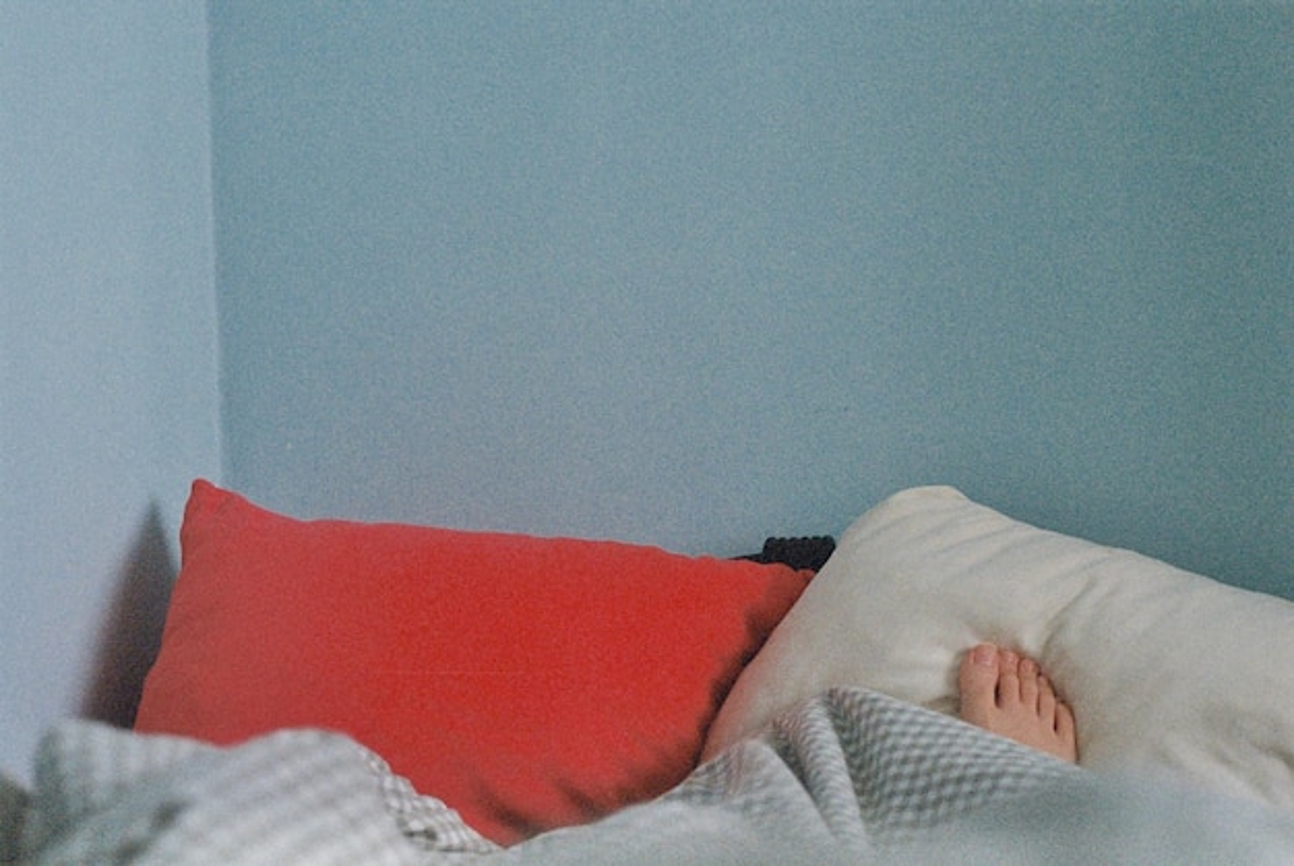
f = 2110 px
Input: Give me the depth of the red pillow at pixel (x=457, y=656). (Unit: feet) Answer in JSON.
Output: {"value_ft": 6.3}
